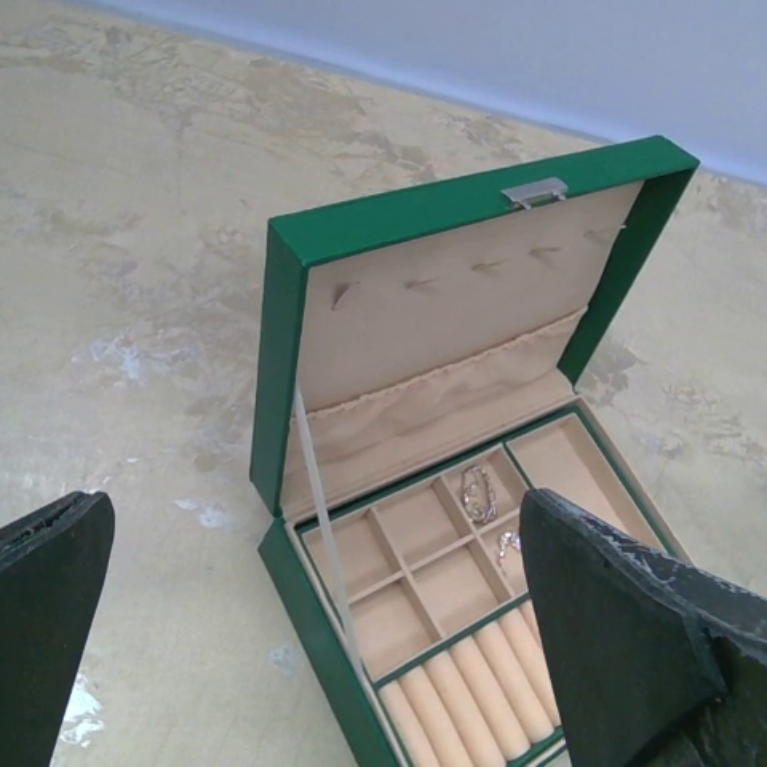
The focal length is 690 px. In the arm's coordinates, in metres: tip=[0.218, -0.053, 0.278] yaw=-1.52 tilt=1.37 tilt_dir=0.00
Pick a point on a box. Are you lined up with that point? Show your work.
Box: at (449, 283)
Where the gripper would land, going straight down: (206, 681)
Error right in the picture ≈ 0.085 m
Error up in the picture ≈ 0.159 m
Picture right, in the arm's axes = (cos(yaw), sin(yaw)) = (cos(-1.52), sin(-1.52)) = (0.051, -0.999)
Picture up, in the arm's axes = (-sin(yaw), cos(yaw)) = (0.999, 0.051)
Move = error right · picture right + error up · picture up = 0.085 · (0.051, -0.999) + 0.159 · (0.999, 0.051) = (0.163, -0.077) m
Goal = tip + move = (0.218, -0.053) + (0.163, -0.077) = (0.381, -0.130) m
Length of the move = √(0.163² + (-0.077)²) = 0.180 m
Lined up (within 0.02 m)? 0.180 ≥ 0.02, so no
